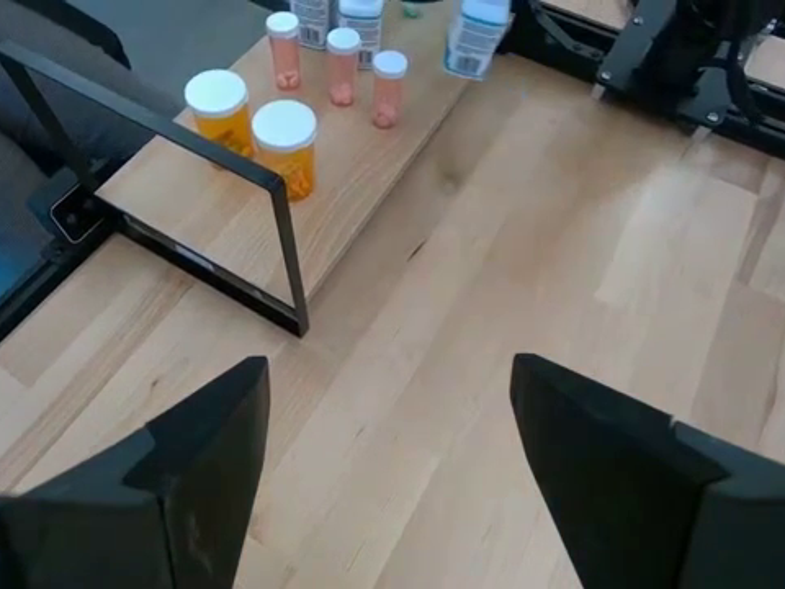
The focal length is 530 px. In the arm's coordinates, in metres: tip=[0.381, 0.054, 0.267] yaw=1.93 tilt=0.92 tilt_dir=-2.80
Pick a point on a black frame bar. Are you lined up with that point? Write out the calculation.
Black frame bar: at (18, 59)
Going straight down, the gripper lands at: (359, 545)
Gap right in the picture ~ -0.198 m
Gap up in the picture ~ 0.226 m
Picture right, in the arm's axes = (cos(yaw), sin(yaw)) = (cos(1.93), sin(1.93)) = (-0.352, 0.936)
Picture up, in the arm's axes = (-sin(yaw), cos(yaw)) = (-0.936, -0.352)
Move = gap right * picture right + gap up * picture up = -0.198 * (-0.352, 0.936) + 0.226 * (-0.936, -0.352) = (-0.142, -0.265) m
Target = tip + move = (0.381, 0.054) + (-0.142, -0.265) = (0.239, -0.211) m
Distance to move = sqrt((-0.142)**2 + (-0.265)**2) = 0.301 m
Lined up (within 0.02 m)? 0.301 >= 0.02, so no
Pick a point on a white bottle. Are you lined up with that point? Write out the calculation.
White bottle: at (473, 48)
Going straight down, the gripper lands at: (359, 545)
Gap right in the picture ~ 0.091 m
Gap up in the picture ~ 0.354 m
Picture right, in the arm's axes = (cos(yaw), sin(yaw)) = (cos(1.93), sin(1.93)) = (-0.352, 0.936)
Picture up, in the arm's axes = (-sin(yaw), cos(yaw)) = (-0.936, -0.352)
Move = gap right * picture right + gap up * picture up = 0.091 * (-0.352, 0.936) + 0.354 * (-0.936, -0.352) = (-0.363, -0.039) m
Target = tip + move = (0.381, 0.054) + (-0.363, -0.039) = (0.018, 0.015) m
Distance to move = sqrt((-0.363)**2 + (-0.039)**2) = 0.365 m
Lined up (within 0.02 m)? 0.365 >= 0.02, so no
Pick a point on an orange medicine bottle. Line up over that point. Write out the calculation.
Orange medicine bottle: at (390, 59)
Going straight down, the gripper lands at: (359, 545)
Gap right in the picture ~ 0.022 m
Gap up in the picture ~ 0.336 m
Picture right, in the arm's axes = (cos(yaw), sin(yaw)) = (cos(1.93), sin(1.93)) = (-0.352, 0.936)
Picture up, in the arm's axes = (-sin(yaw), cos(yaw)) = (-0.936, -0.352)
Move = gap right * picture right + gap up * picture up = 0.022 * (-0.352, 0.936) + 0.336 * (-0.936, -0.352) = (-0.322, -0.098) m
Target = tip + move = (0.381, 0.054) + (-0.322, -0.098) = (0.059, -0.044) m
Distance to move = sqrt((-0.322)**2 + (-0.098)**2) = 0.337 m
Lined up already (within 0.02 m)? 0.337 >= 0.02, so no
